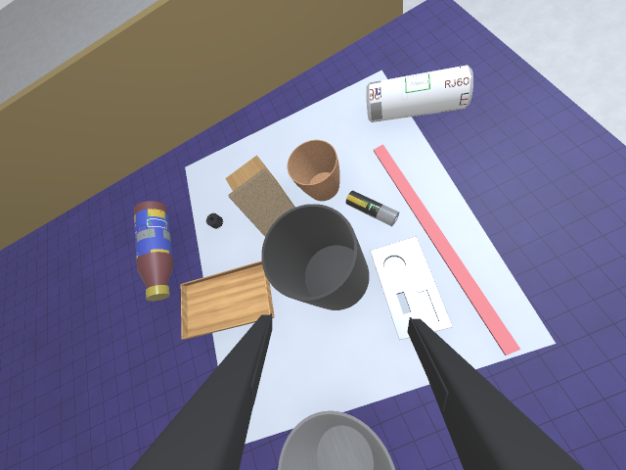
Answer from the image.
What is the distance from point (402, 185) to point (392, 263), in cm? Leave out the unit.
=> 11
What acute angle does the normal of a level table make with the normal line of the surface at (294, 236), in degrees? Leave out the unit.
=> 90
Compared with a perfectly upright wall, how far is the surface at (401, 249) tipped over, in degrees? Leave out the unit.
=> 90
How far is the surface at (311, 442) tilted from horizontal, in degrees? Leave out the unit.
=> 65
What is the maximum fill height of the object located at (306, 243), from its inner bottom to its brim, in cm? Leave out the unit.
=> 13
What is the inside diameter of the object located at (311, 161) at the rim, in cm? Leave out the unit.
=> 6
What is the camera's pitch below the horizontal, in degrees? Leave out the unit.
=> 65
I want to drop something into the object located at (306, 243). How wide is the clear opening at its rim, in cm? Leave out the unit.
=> 8
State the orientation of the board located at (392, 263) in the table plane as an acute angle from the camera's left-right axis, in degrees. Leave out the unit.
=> 77
